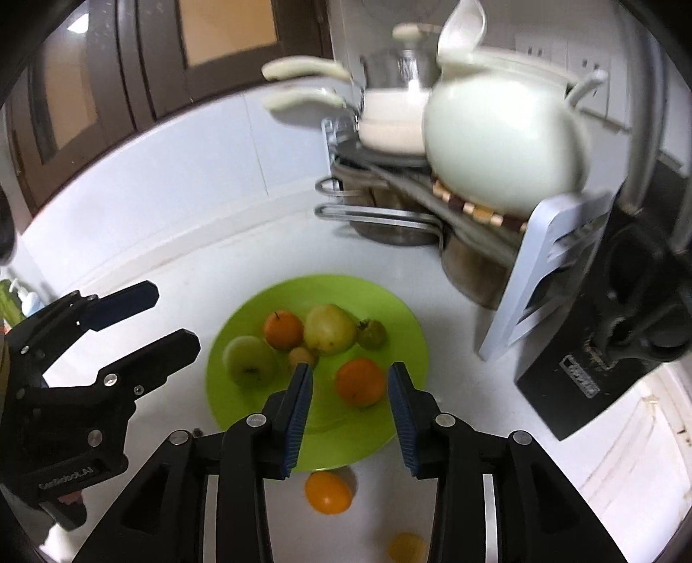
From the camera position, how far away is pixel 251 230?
0.468 meters

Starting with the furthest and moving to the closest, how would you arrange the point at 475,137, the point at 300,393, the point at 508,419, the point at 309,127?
the point at 309,127 > the point at 508,419 > the point at 475,137 > the point at 300,393

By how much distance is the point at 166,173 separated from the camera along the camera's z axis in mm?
347

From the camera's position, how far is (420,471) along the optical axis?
65mm

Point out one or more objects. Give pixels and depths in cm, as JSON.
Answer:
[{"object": "orange fruit", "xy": [328, 492], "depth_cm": 15.2}]

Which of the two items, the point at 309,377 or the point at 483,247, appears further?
the point at 483,247

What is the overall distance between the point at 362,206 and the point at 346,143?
0.413ft

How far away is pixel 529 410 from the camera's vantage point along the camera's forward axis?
195 mm

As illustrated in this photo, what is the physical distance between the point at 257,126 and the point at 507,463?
0.499 metres

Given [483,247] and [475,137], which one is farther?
[483,247]

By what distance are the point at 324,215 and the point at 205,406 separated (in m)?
0.269

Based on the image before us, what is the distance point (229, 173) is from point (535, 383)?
1.727ft

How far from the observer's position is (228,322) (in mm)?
285

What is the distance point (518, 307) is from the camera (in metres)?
0.166

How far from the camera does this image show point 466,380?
23.0 cm

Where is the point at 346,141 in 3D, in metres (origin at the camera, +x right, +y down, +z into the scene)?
(-0.006, -0.246, 0.371)

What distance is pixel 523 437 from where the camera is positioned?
2.46 inches

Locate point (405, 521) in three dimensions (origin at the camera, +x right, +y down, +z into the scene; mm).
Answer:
(43, 173, 150)
